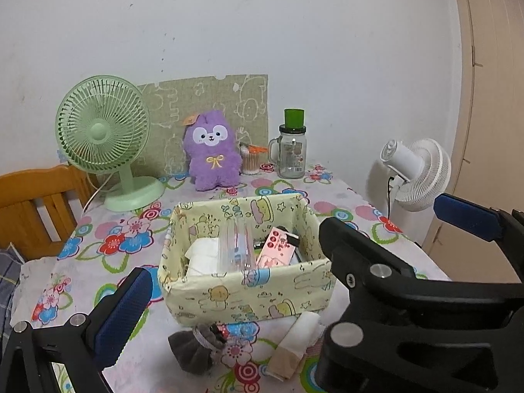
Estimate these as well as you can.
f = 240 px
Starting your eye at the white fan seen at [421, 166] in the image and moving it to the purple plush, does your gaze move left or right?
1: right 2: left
2: left
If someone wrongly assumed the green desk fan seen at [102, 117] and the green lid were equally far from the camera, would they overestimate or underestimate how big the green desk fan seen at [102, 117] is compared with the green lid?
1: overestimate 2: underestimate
1: overestimate
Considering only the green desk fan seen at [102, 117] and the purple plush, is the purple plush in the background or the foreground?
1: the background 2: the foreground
1: the background
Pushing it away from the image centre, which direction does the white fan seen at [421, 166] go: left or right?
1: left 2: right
2: right
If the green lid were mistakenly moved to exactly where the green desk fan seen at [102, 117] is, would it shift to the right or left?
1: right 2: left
2: left
